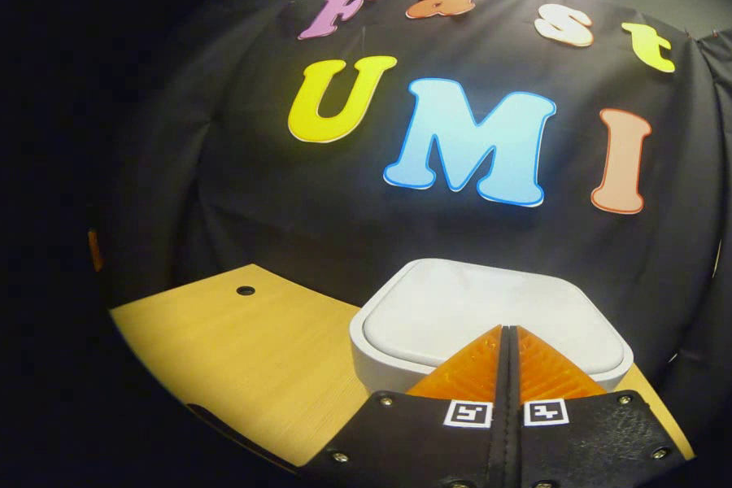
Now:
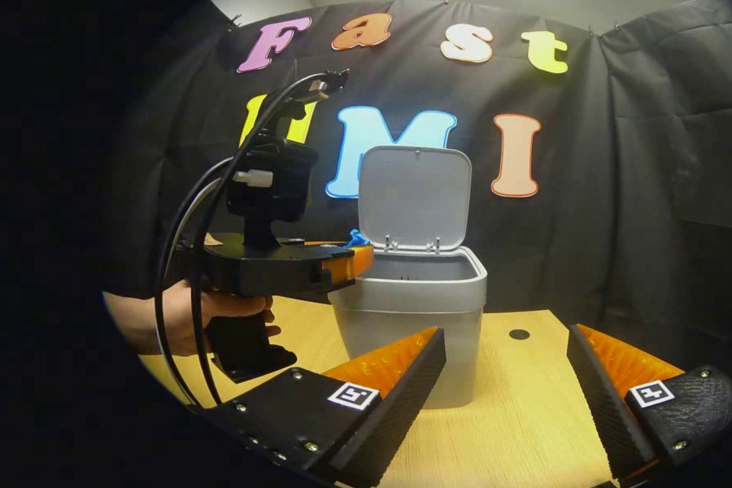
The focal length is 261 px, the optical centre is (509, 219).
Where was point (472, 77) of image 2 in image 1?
[572, 62]
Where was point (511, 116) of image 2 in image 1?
[619, 112]
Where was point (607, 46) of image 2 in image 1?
[708, 52]
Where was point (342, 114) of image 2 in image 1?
[414, 85]
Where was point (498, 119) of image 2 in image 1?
[604, 113]
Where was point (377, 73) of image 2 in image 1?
[459, 46]
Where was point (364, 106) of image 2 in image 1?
[442, 79]
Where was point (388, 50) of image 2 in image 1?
[471, 23]
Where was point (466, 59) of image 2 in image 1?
[565, 41]
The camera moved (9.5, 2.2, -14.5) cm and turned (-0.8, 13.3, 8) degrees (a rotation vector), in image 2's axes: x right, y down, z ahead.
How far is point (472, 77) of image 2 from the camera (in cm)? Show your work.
In image 1: (572, 62)
Lens distortion: too large to triangulate
Estimated depth ≈ 73.4 cm
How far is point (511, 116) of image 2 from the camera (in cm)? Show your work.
In image 1: (619, 112)
Lens distortion: too large to triangulate
Estimated depth ≈ 78.5 cm
